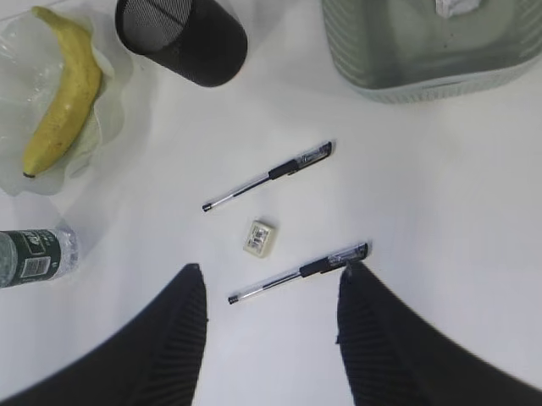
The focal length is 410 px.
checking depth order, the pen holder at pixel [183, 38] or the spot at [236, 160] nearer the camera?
pen holder at pixel [183, 38]

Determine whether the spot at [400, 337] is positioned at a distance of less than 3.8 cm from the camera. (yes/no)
No

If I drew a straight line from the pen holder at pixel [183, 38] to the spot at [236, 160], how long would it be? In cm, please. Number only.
13.2

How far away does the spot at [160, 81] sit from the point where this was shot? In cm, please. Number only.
47.5

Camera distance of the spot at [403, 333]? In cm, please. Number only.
8.0

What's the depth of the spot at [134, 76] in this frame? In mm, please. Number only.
490

